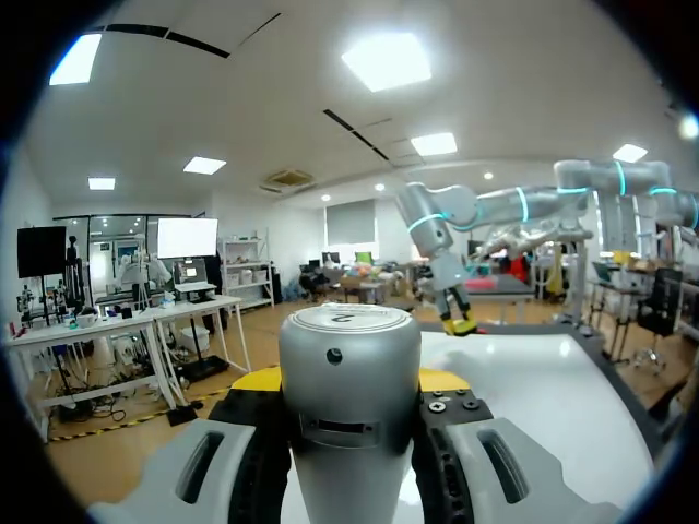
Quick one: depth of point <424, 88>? 167.3 centimeters or so.
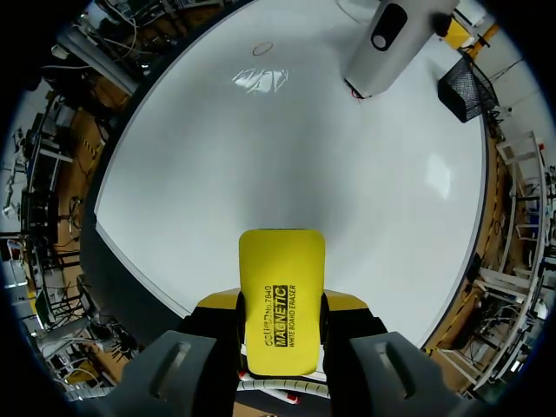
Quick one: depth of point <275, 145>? 18.3 centimeters or so.
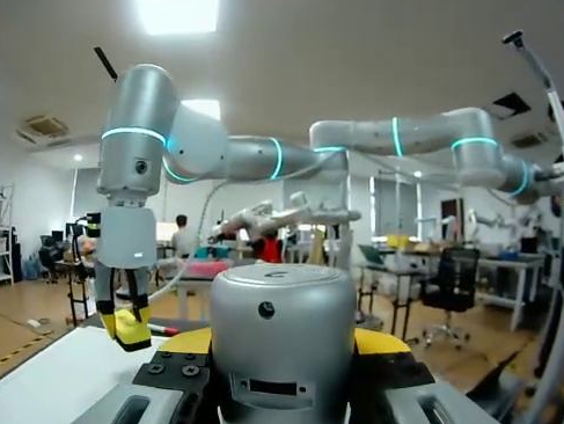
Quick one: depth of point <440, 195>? 479.9 centimeters or so.
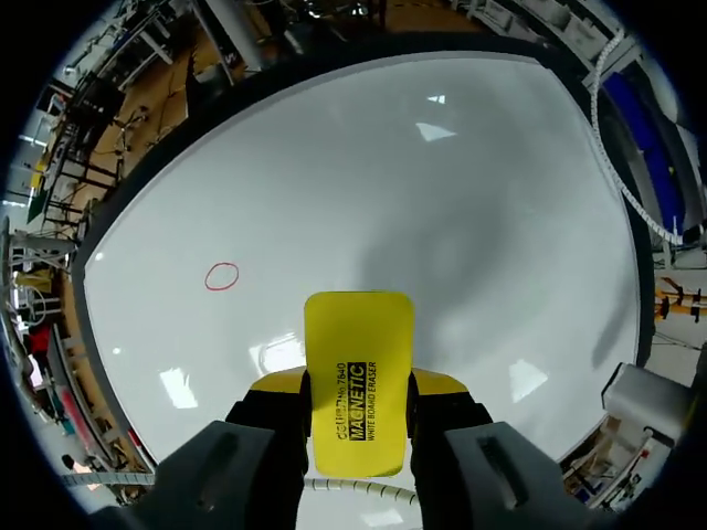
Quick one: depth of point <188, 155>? 18.1 centimeters or so.
